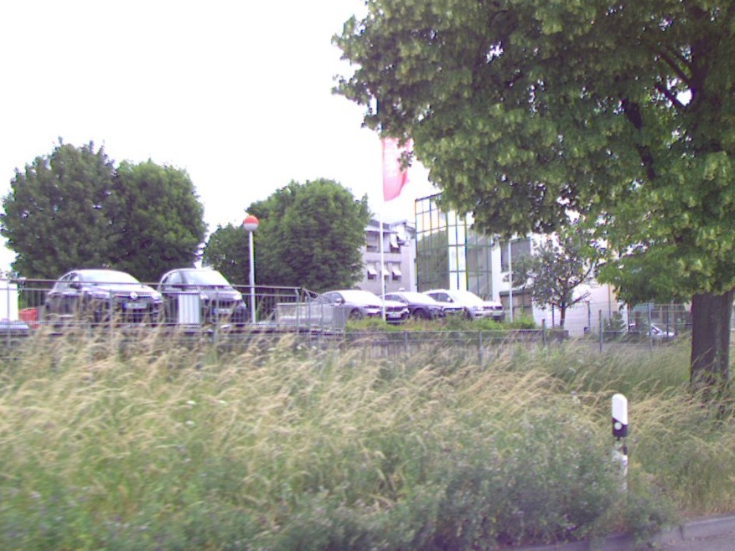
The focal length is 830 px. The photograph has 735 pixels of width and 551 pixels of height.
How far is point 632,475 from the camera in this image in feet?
22.3

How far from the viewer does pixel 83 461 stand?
5341mm

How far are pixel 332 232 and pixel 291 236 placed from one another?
2.93 meters

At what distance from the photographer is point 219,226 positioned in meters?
65.2

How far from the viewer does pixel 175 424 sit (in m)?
5.89

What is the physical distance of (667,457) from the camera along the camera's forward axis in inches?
297

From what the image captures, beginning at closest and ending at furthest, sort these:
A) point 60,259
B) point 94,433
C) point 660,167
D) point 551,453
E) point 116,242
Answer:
point 94,433, point 551,453, point 660,167, point 60,259, point 116,242

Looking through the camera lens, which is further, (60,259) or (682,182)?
(60,259)

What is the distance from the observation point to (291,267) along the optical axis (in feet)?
174

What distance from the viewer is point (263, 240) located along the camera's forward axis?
199ft

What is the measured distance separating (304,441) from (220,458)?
27.5 inches

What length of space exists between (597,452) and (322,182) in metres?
49.6

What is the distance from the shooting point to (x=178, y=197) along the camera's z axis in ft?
201

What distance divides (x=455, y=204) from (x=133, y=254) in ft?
176

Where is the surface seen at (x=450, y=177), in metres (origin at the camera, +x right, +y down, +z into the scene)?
(0.92, -1.02, 9.24)

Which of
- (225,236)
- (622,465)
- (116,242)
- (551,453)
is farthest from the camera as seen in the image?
(225,236)

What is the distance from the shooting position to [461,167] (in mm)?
9029

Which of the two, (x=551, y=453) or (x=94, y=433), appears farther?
(x=551, y=453)

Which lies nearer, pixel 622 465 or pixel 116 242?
pixel 622 465

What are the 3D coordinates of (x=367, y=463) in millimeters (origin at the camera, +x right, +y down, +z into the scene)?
(2, 1373, 6221)

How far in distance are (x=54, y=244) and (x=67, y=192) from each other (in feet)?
11.7

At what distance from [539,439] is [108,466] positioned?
136 inches

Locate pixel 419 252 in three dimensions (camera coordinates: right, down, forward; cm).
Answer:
(436, -177, 6906)
